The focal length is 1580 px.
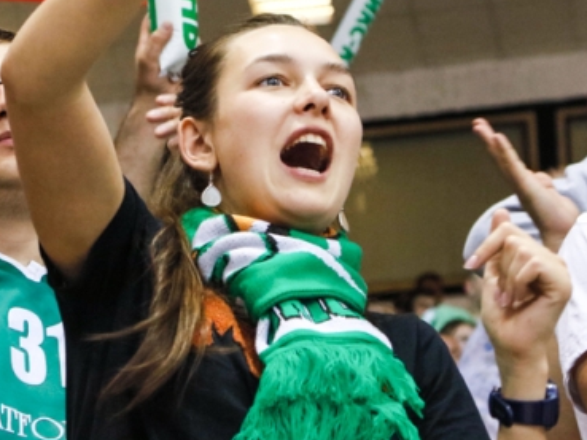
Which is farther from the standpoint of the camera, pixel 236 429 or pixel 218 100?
pixel 218 100

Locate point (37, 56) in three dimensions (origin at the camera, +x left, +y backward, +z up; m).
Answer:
(0.26, -1.59, 0.17)

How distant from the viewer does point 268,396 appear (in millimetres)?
1644

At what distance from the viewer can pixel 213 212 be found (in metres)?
1.93

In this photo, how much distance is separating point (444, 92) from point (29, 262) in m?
8.15

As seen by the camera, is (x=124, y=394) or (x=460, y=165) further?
(x=460, y=165)

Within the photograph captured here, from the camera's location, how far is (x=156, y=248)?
70.5 inches

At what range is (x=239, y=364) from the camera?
69.0 inches

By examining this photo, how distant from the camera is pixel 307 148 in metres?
1.99

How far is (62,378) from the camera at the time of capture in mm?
2104

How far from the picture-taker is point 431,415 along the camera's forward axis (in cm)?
190

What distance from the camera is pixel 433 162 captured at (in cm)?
1026

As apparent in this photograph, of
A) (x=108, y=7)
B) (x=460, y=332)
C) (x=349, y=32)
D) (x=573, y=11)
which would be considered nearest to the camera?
(x=108, y=7)

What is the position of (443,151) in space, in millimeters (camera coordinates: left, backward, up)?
(-961, -10285, 441)

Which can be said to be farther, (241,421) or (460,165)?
(460,165)

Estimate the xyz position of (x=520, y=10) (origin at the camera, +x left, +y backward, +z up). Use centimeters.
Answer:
(-137, -966, 127)

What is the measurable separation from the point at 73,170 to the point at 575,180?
1890 millimetres

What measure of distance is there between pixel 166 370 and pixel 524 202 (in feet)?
5.12

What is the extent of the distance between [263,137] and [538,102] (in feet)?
27.5

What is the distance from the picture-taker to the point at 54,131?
163 cm

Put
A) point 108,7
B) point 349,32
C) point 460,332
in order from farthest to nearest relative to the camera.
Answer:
point 460,332 > point 349,32 > point 108,7

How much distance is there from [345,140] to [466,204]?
812 cm

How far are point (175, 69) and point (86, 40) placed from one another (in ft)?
2.77
